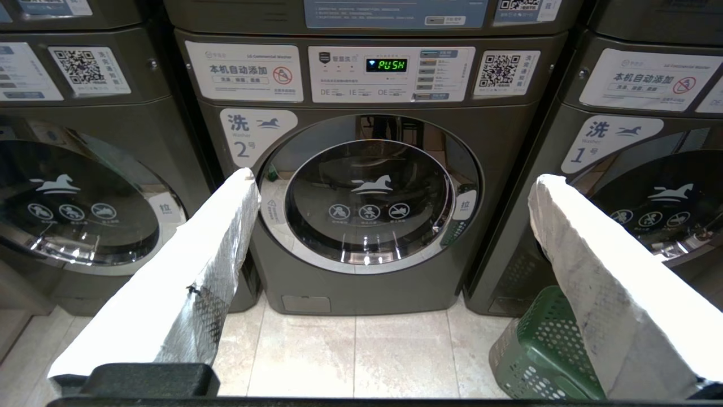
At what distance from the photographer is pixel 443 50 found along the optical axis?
0.61 m

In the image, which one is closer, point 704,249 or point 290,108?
point 290,108

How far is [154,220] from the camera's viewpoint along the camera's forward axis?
91.5cm

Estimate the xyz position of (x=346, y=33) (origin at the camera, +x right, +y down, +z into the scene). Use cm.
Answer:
(-2.7, -27.3, 58.5)

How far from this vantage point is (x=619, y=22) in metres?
0.59

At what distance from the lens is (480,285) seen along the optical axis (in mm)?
1206

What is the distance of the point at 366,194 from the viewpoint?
87.8cm

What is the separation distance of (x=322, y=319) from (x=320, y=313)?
37mm

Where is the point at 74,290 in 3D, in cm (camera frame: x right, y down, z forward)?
(-88.9, 25.5, 113.9)

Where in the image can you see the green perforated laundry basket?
[536, 350]

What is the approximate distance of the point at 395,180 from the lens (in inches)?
33.53

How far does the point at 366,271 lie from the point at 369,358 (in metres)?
0.33

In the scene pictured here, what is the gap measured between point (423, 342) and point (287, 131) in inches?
34.24

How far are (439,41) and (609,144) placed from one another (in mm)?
425

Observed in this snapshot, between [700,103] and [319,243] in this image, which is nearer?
[700,103]

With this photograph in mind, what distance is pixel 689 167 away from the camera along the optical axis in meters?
0.81

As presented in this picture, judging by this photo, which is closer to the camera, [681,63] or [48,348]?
[681,63]

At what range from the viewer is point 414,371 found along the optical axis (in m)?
1.19
